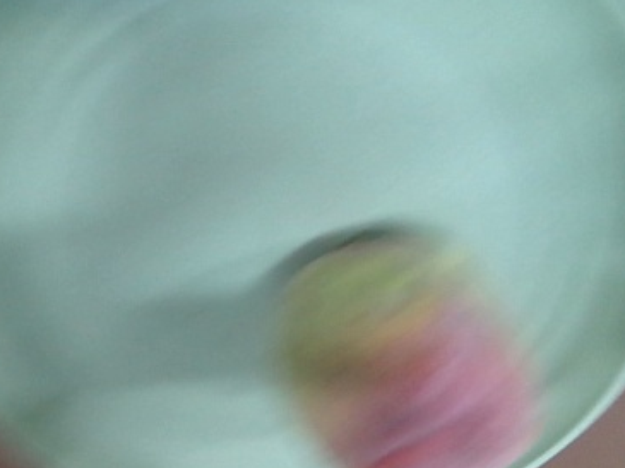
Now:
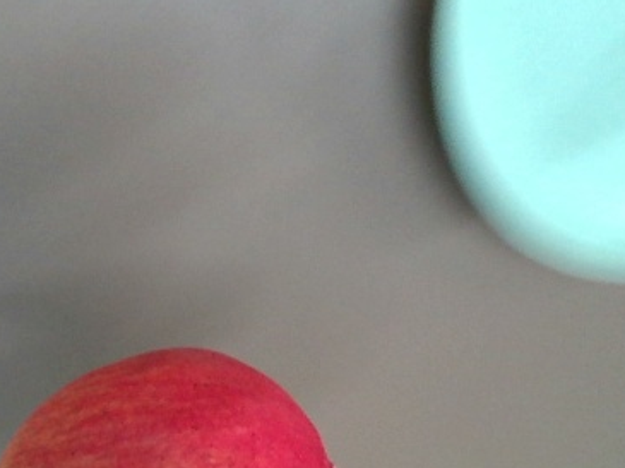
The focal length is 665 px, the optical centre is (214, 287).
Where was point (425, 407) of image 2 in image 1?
out of view
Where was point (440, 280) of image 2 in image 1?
[22, 454]
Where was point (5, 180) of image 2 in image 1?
out of view
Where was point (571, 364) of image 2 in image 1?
out of view
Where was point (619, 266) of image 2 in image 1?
out of view
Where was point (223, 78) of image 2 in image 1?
out of view
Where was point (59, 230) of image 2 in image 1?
out of view
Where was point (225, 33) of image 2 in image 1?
out of view
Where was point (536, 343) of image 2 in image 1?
out of view
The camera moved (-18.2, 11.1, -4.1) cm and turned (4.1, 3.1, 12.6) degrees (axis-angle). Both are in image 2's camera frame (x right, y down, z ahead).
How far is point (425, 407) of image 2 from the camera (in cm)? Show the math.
Same point in image 1: out of view, so can't triangulate
Depth: about 34.5 cm
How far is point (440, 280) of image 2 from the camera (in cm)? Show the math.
Same point in image 1: (22, 454)
Lens distortion: small
Corrected for the turn = (22, 454) rotated by (-4.1, -3.1, -12.6) degrees = (26, 552)
Disparity in x = 26 - 440 = -414 px
Pixels from centre = 26 - 214 = -188 px
Depth = (focal length * move right - pixels from centre * move ahead) / disparity = (665 * (-18.2) - (-188) * (-4.1)) / (-414) = (-12103 - 770.8) / (-414) = -12873.8 / (-414) = 31.1 cm
